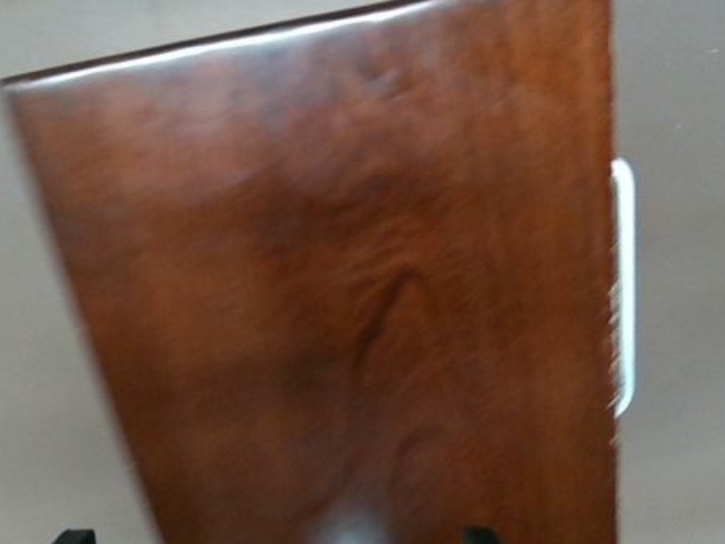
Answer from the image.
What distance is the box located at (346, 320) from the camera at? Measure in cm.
About 29.5cm
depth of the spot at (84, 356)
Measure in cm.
About 50.7cm
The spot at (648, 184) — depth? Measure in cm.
About 51.6cm
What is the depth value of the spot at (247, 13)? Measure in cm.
About 44.4cm
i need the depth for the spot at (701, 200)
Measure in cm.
About 52.6cm
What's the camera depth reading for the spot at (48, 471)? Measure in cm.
About 53.5cm
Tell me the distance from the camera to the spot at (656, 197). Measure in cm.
About 52.1cm
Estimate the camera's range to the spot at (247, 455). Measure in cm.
About 31.2cm
